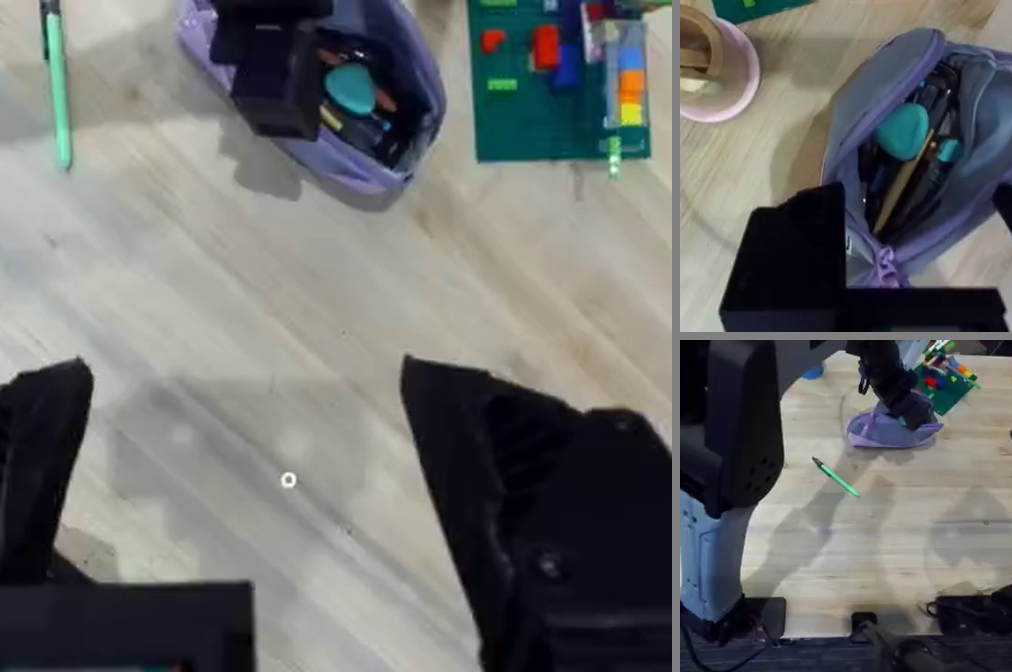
Operator: whats closer to the camera point (32, 291) or the green brick plate at (557, 100)
Robot: point (32, 291)
Operator: Depth reading at point (665, 542) in mm? Leave out the unit.
Robot: 122
Operator: The green brick plate at (557, 100) from point (635, 217), distance in mm? Leave out the unit.
Robot: 123
Operator: How far does the camera sit from point (297, 221) in mm? Leave out the unit.
Robot: 545
